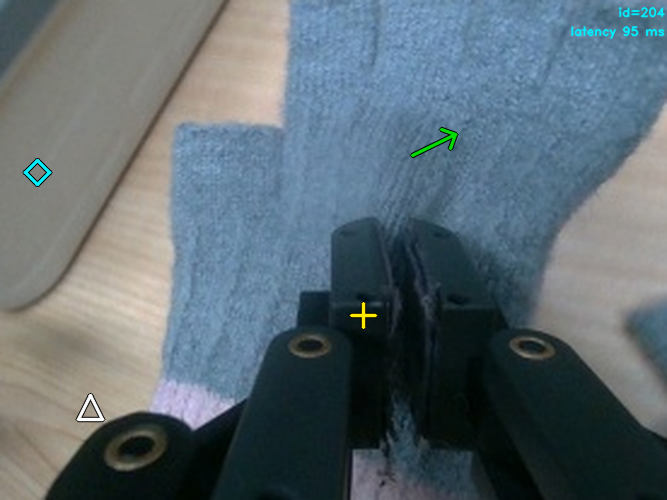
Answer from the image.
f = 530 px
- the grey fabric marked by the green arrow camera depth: 9.9 cm
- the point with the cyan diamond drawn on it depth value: 20.1 cm
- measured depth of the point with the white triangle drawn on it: 19.9 cm
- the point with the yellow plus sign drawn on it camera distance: 7.4 cm
